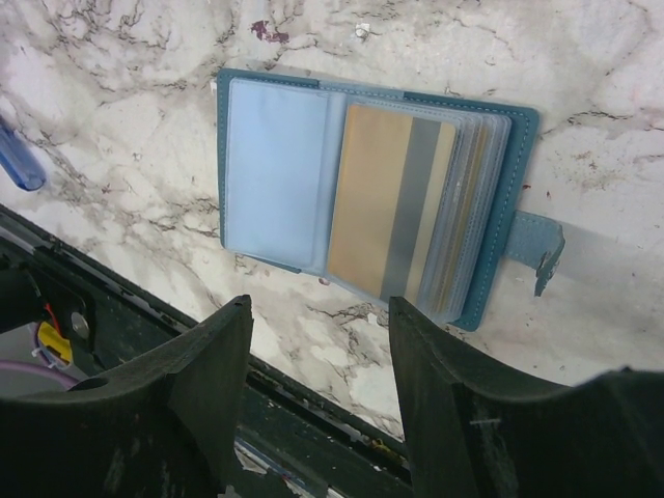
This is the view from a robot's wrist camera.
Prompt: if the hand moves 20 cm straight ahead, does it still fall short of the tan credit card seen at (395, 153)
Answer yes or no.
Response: No.

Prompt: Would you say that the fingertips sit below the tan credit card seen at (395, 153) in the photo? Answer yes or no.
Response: Yes.

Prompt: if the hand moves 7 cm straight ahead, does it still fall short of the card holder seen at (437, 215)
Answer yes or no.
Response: No.

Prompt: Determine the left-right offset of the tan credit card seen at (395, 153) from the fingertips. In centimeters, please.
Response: 3.2 cm right.

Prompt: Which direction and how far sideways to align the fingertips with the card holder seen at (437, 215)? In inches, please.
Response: 1.9 in right.

